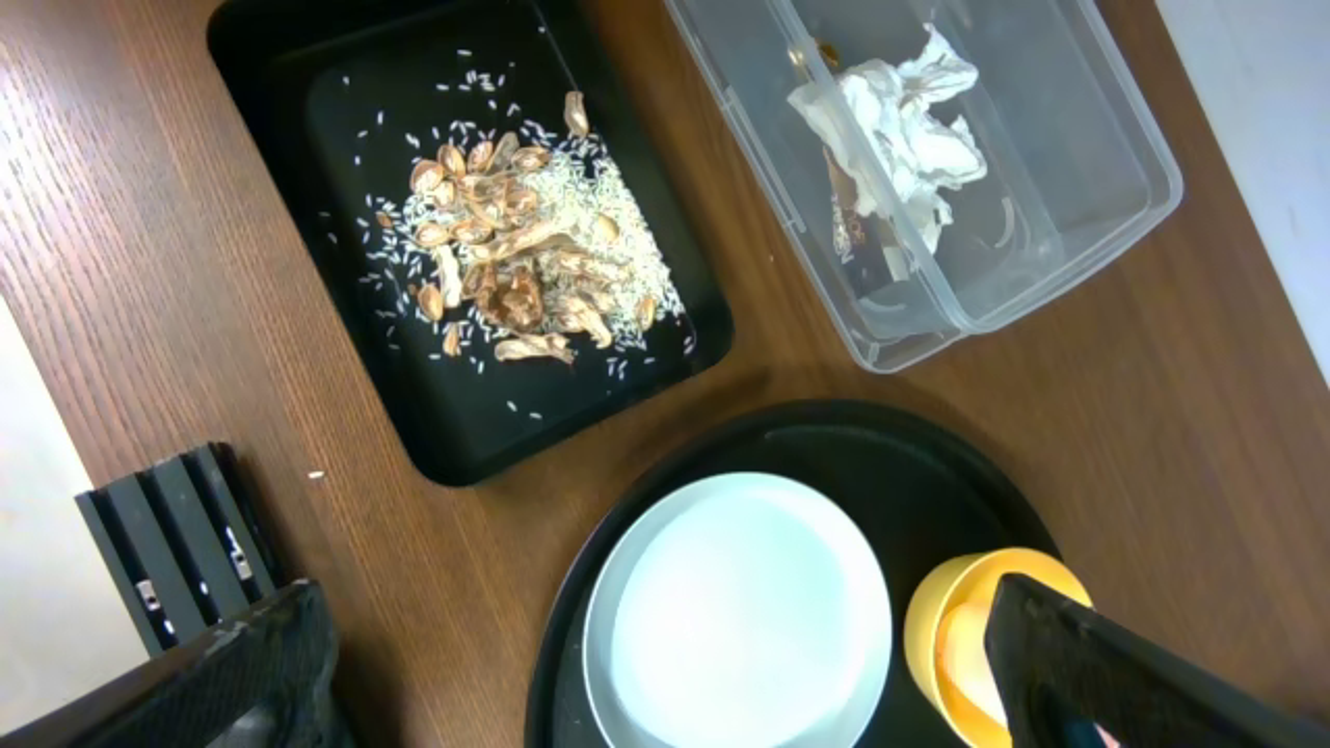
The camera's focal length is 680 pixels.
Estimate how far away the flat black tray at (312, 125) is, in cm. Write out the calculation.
Actual size ≈ 20.1 cm
Edge pixels: (315, 261), (630, 106)
Size in pixels = sqrt((630 - 315)^2 + (261 - 106)^2) = 351 px
Distance from the camera = focal length * actual size / size in pixels = 680 * 20.1 / 351 = 38.9 cm
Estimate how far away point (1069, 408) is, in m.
0.484
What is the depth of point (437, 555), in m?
0.363
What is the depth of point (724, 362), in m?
0.418
